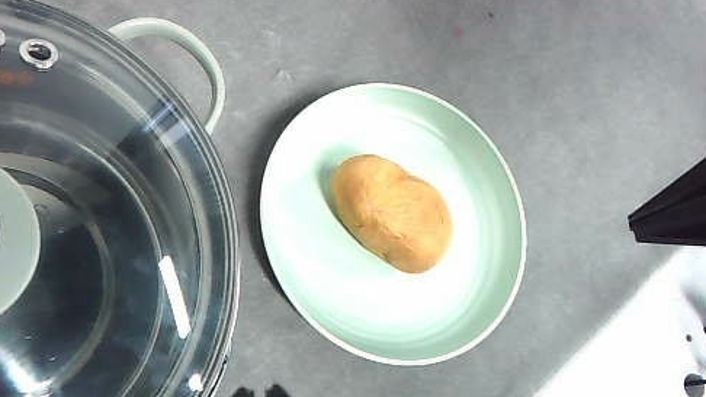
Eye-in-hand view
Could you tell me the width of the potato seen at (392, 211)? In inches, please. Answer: Approx. 2.3 in.
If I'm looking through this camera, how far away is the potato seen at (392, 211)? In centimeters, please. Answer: Approx. 44.5 cm.
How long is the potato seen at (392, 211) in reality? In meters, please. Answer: Approx. 0.092 m.
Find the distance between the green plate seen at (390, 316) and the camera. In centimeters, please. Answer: Approx. 47.3 cm.
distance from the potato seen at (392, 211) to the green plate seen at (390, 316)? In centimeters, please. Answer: Approx. 7.9 cm.
